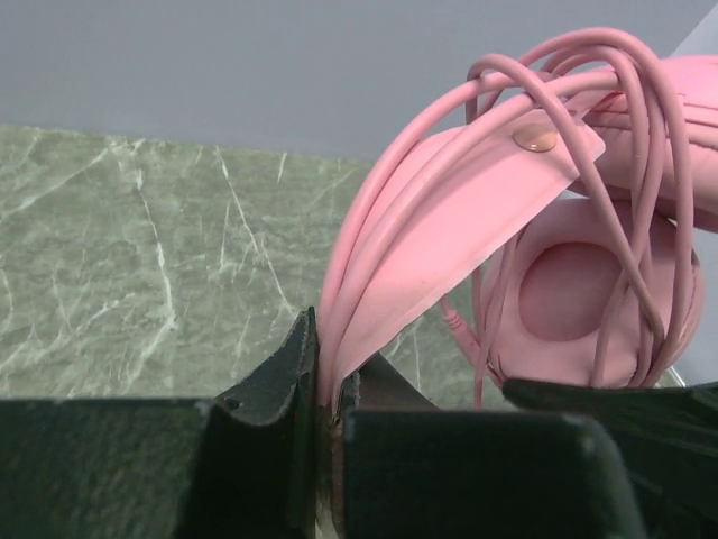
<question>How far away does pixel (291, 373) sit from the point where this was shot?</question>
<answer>Roughly 93 mm</answer>
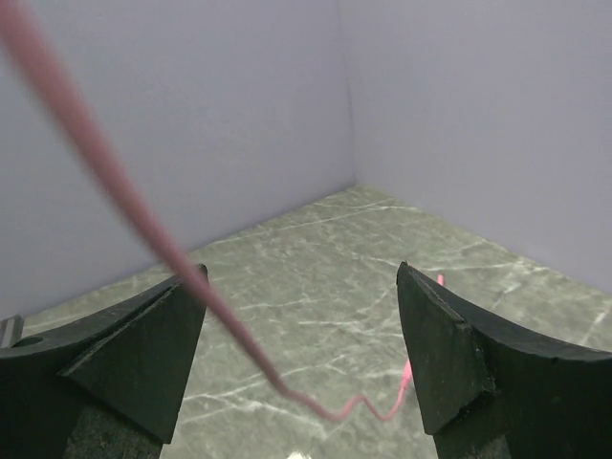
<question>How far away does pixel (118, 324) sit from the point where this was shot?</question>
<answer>Roughly 87 mm</answer>
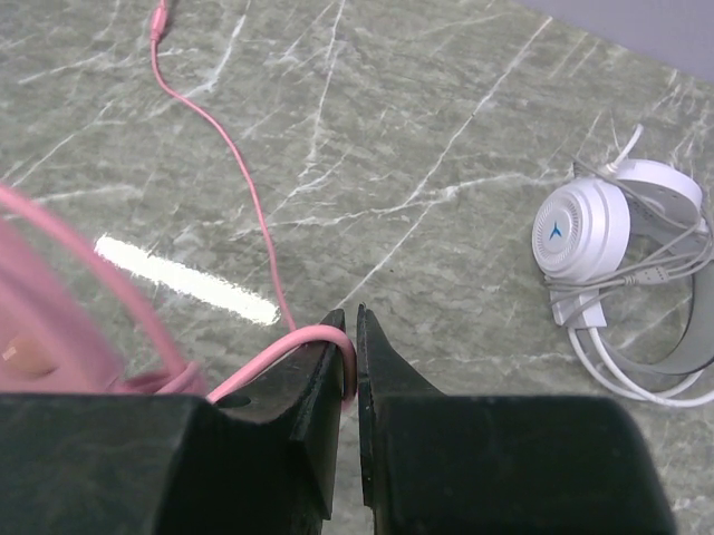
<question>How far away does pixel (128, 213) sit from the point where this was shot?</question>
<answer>Roughly 395 mm</answer>
